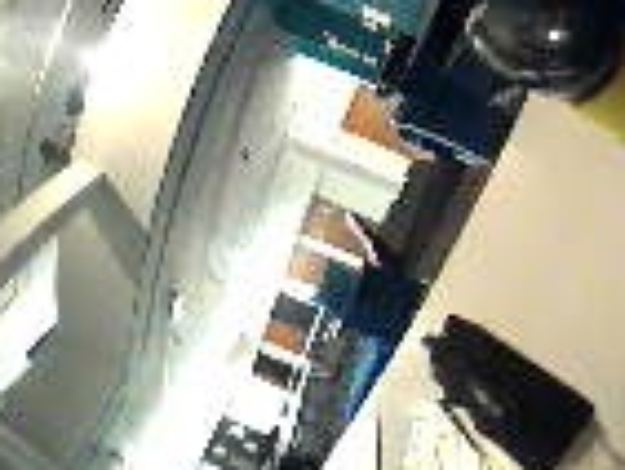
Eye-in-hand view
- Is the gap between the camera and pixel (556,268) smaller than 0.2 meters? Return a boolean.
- false
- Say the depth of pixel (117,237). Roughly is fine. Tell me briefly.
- It's 4.0 meters away.
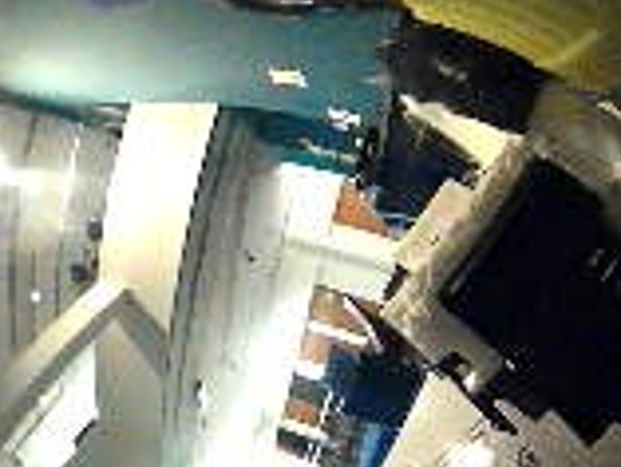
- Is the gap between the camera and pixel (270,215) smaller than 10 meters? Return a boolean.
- true
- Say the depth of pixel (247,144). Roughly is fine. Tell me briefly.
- It's 4.9 meters away.
